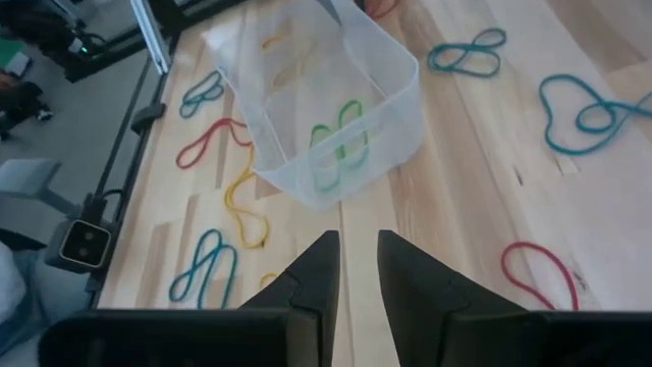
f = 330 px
In this image, the depth of the bin @ <321, 97> is roughly 36.4 cm.
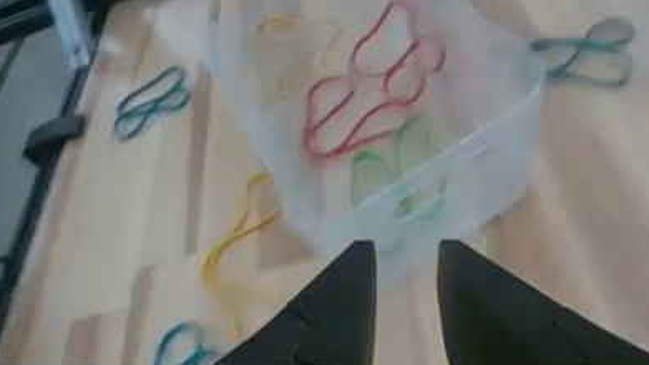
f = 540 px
In this image, the depth of the spot at <20, 218> is roughly 44.1 cm.
